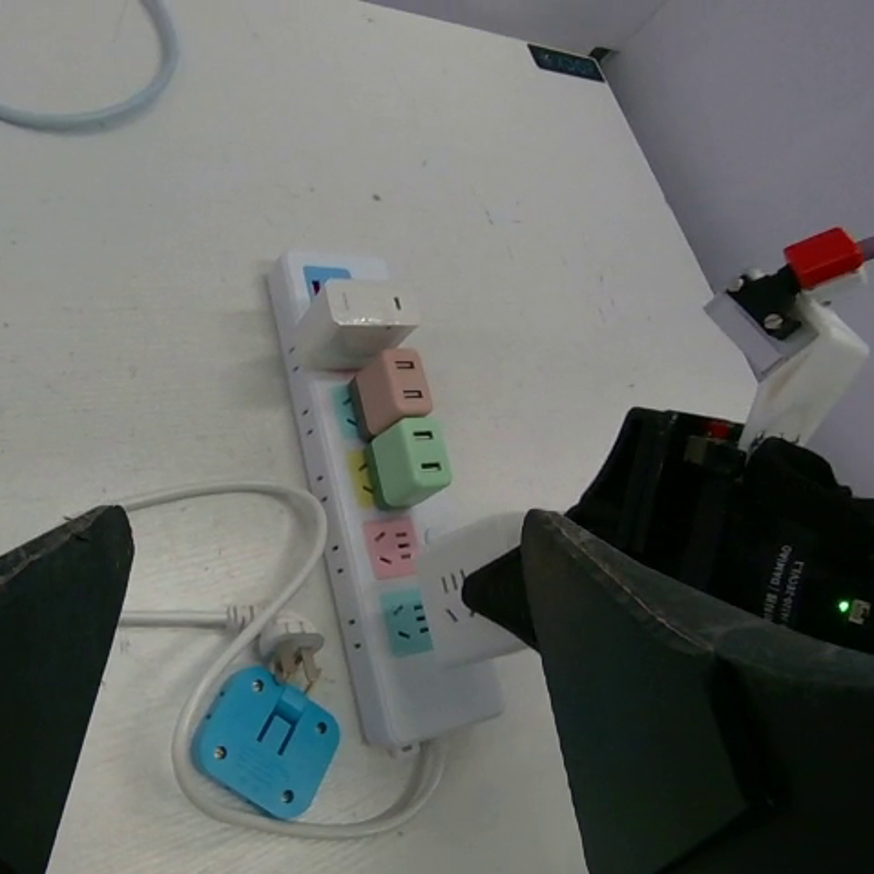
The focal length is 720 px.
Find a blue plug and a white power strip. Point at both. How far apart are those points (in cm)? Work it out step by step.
Blue plug: pixel (263, 743), depth ~ 34.7 cm
White power strip: pixel (413, 697), depth ~ 37.7 cm
Gap in the image plane ~ 7.6 cm
Depth gap = 37.7 - 34.7 = 3.0 cm
Straight-line distance = sqrt(gap in the image plane**2 + depth gap**2) = sqrt(7.6**2 + 3.0**2) = 8.2 cm
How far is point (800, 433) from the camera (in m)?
0.257
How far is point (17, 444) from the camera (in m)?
0.363
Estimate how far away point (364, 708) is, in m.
0.383
